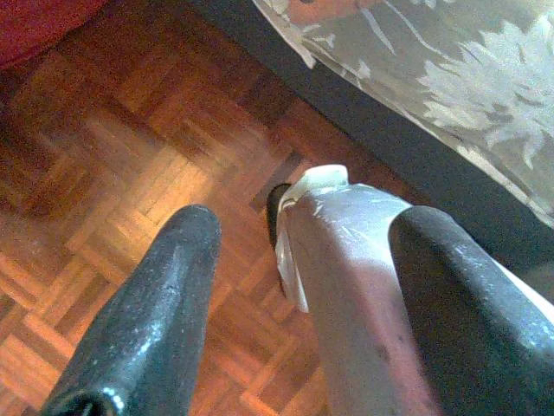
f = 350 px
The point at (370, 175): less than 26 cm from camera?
Nope.
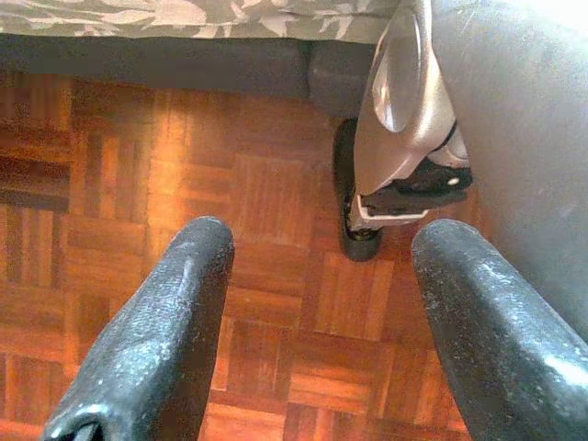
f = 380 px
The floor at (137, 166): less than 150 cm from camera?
Yep.
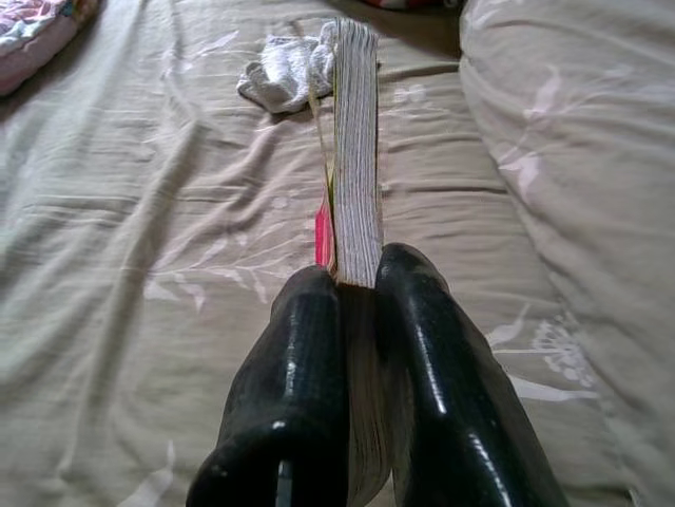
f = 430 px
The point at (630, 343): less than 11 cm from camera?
Nope.
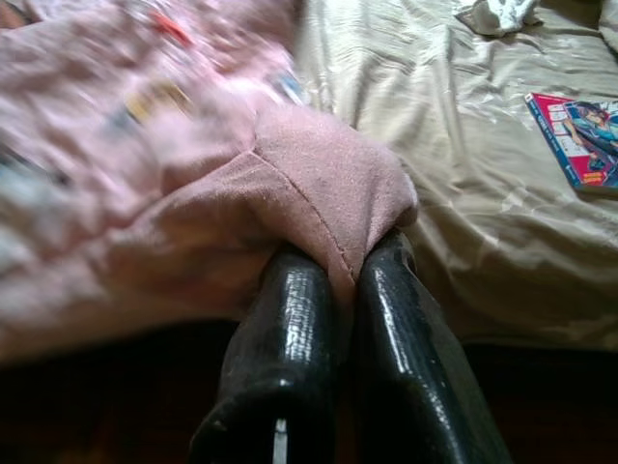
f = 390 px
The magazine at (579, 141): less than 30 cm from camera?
Nope.
